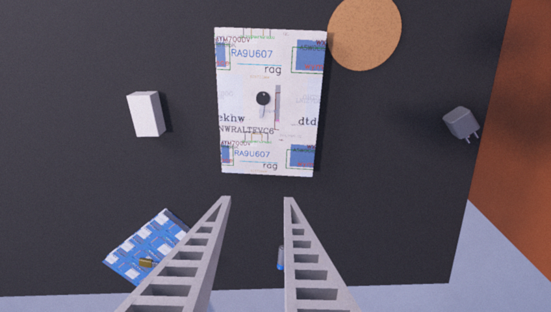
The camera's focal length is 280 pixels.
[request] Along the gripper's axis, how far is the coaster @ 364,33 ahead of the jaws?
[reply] roughly 0.290 m
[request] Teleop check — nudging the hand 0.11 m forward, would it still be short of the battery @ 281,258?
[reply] yes
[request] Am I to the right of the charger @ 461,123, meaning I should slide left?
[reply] no
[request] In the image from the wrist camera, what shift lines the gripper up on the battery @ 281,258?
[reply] right 0.015 m / down 0.329 m
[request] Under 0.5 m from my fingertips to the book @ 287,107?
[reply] yes
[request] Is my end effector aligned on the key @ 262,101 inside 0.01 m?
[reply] no
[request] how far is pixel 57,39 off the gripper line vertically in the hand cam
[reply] up 0.050 m
